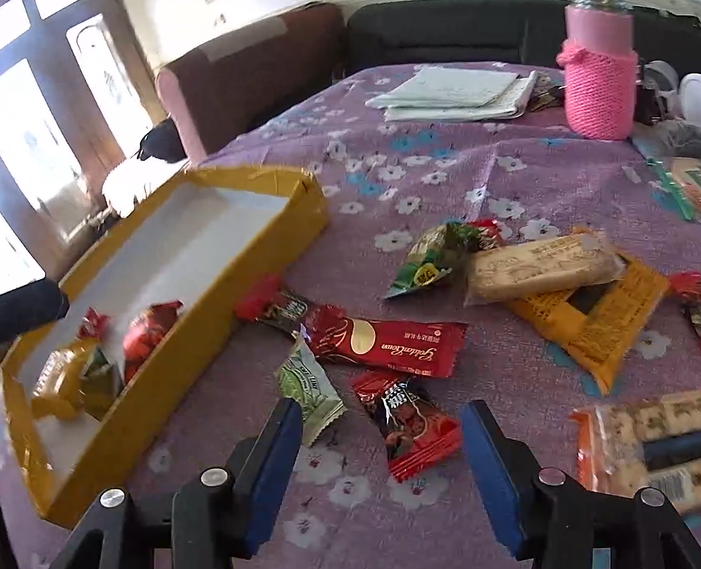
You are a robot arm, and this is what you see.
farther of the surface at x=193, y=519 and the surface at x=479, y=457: The surface at x=479, y=457.
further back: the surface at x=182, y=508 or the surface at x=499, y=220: The surface at x=499, y=220.
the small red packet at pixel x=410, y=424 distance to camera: 14.9 cm.
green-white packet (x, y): x=310, y=385
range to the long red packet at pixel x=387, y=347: 18.4 cm.
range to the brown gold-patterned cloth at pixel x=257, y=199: Brown gold-patterned cloth not found.
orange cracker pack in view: Yes.
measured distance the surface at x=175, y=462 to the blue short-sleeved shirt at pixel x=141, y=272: Blue short-sleeved shirt not visible.
